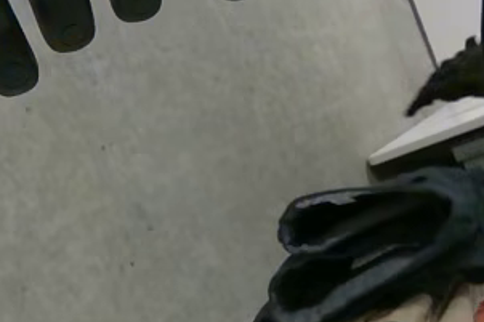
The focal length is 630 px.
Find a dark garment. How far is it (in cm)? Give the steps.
Location: (415, 236)
Opposite edges: (362, 188), (390, 306)
Span in the image = √((390 - 362)² + (306 - 188)²) = 121 px
Actual span ≈ 11.1 cm
Distance = focal length · actual span / span in the image = 630 · 11.1 / 121 = 57.8 cm
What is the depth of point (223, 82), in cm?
127.8
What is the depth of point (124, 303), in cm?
89.6
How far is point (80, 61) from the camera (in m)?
0.964
